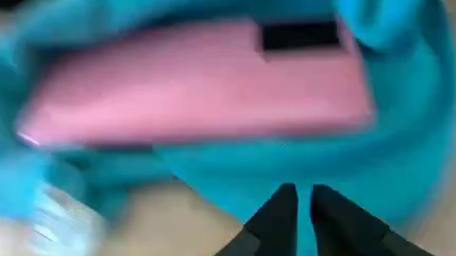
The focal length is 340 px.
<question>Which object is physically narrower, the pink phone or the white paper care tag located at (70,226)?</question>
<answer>white paper care tag</answer>
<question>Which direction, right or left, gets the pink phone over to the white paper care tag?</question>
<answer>left</answer>
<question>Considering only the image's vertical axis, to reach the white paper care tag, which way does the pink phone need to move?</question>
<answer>down</answer>
